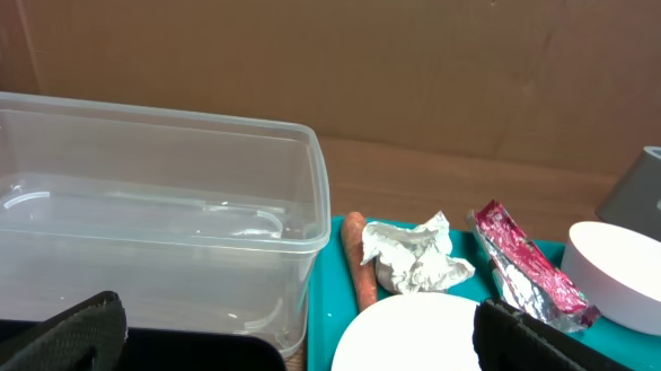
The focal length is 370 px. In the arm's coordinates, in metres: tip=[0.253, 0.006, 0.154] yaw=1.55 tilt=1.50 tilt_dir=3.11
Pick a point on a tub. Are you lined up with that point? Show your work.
Tub: at (165, 222)
Spot straight below the gripper: below the image
Error right in the image ≈ -0.114 m
Error up in the image ≈ 0.230 m
Image right, in the arm's axes = (cos(yaw), sin(yaw)) = (cos(1.55), sin(1.55)) = (0.021, 1.000)
Image up, in the arm's axes = (-sin(yaw), cos(yaw)) = (-1.000, 0.021)
Move = error right * image right + error up * image up = -0.114 * (0.021, 1.000) + 0.230 * (-1.000, 0.021) = (-0.232, -0.109) m
Target = tip + move = (0.253, 0.006) + (-0.232, -0.109) = (0.021, -0.103) m
Distance to move = sqrt((-0.232)^2 + (-0.109)^2) = 0.256 m
Lined up (within 0.02 m)? 0.256 >= 0.02, so no
